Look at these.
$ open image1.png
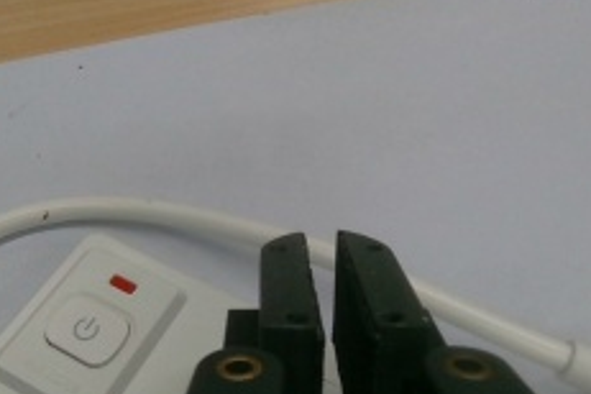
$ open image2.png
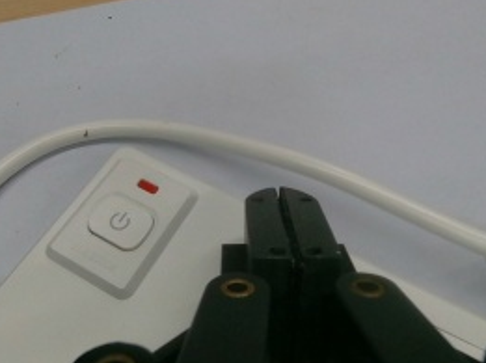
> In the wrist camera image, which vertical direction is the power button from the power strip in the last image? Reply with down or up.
Up
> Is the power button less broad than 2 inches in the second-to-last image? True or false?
True
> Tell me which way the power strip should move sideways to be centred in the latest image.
Right
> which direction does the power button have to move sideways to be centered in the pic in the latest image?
Right
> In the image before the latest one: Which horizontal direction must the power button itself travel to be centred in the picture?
Right
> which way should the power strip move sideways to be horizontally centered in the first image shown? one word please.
Right
